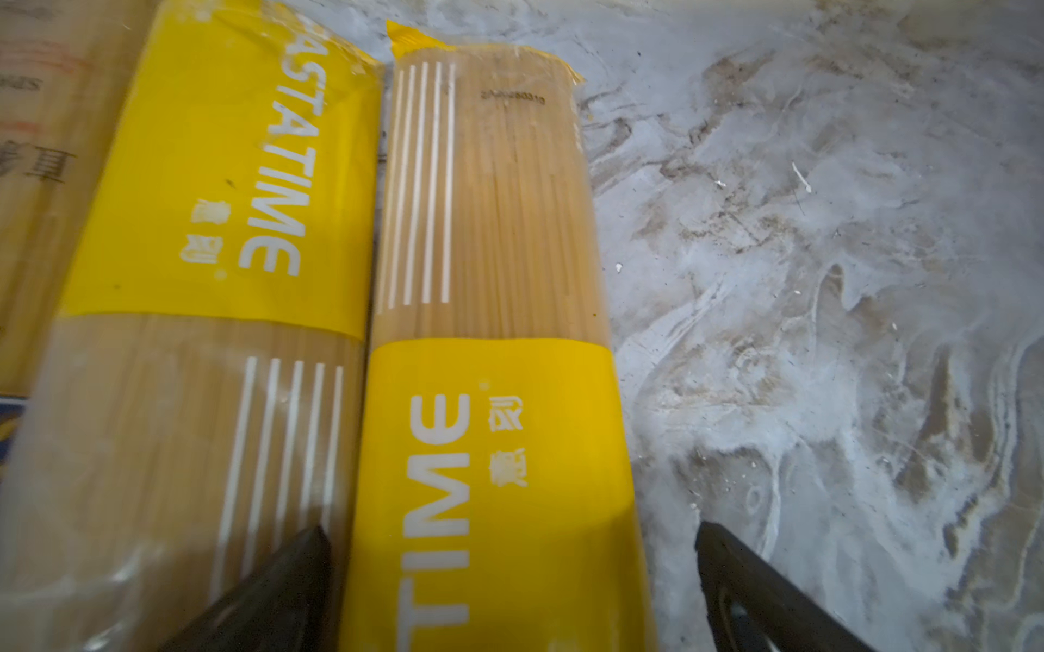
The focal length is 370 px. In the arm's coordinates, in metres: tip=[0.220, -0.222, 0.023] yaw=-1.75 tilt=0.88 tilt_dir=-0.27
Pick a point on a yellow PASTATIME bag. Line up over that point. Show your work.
Yellow PASTATIME bag: at (186, 444)
Spot straight below the gripper: (512, 555)
Offset right in the picture ≈ -0.079 m
Offset up in the picture ≈ 0.024 m
Picture right, in the arm's axes = (cos(yaw), sin(yaw)) = (cos(-1.75), sin(-1.75)) = (-0.178, -0.984)
Picture up, in the arm's axes = (-sin(yaw), cos(yaw)) = (0.984, -0.178)
Move = offset right * picture right + offset up * picture up = -0.079 * (-0.178, -0.984) + 0.024 * (0.984, -0.178) = (0.038, 0.073) m
Target = tip + move = (0.220, -0.222) + (0.038, 0.073) = (0.258, -0.149) m
Distance to move = sqrt(0.038^2 + 0.073^2) = 0.082 m
Lined up to begin with (within 0.02 m)? 0.082 >= 0.02, so no
